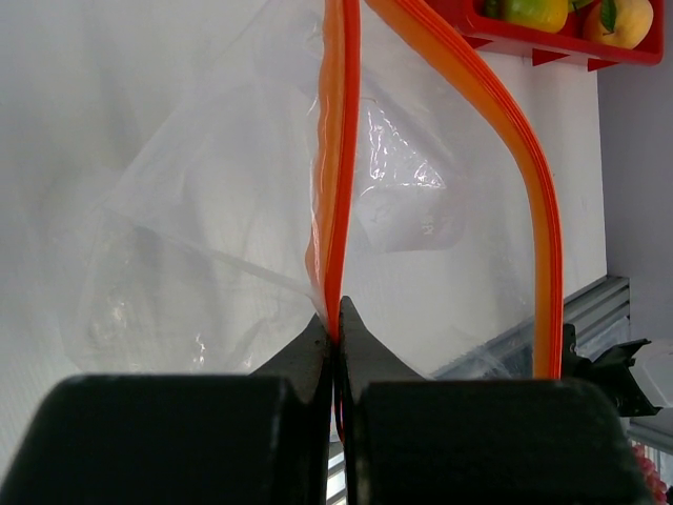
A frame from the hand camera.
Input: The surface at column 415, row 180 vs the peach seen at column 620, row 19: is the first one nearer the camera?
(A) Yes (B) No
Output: A
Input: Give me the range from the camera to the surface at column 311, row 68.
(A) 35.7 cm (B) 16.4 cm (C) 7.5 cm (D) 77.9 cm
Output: A
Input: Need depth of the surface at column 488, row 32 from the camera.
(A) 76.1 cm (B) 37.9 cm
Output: B
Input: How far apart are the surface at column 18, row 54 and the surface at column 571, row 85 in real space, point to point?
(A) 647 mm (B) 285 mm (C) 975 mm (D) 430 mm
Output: A
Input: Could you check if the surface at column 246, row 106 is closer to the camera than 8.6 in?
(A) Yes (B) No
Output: B
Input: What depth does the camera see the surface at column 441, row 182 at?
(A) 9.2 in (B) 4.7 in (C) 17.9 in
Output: C
